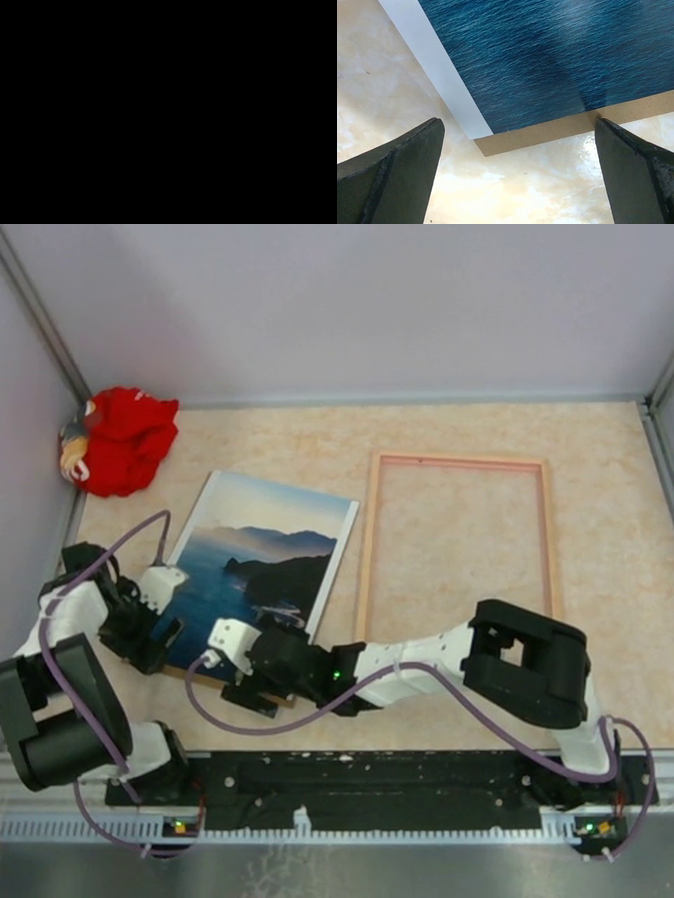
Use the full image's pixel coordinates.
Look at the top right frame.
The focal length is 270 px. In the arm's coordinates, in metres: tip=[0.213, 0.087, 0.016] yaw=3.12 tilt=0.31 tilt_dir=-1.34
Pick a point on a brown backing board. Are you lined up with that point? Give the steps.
Brown backing board: at (623, 112)
Where the gripper would land: (519, 119)
Error right in the picture ≈ 0.058 m
Error up in the picture ≈ 0.007 m
Picture right, in the arm's axes = (cos(yaw), sin(yaw)) = (cos(3.12), sin(3.12)) = (-1.000, 0.022)
Picture up, in the arm's axes = (-sin(yaw), cos(yaw)) = (-0.022, -1.000)
Move = error right × picture right + error up × picture up = 0.058 × (-1.000, 0.022) + 0.007 × (-0.022, -1.000) = (-0.058, -0.006) m
New position = tip + move = (0.213, 0.087) + (-0.058, -0.006) = (0.155, 0.081) m
Length of the move = √((-0.058)² + (-0.006)²) = 0.058 m
Lined up (within 0.02 m)? 0.058 ≥ 0.02, so no
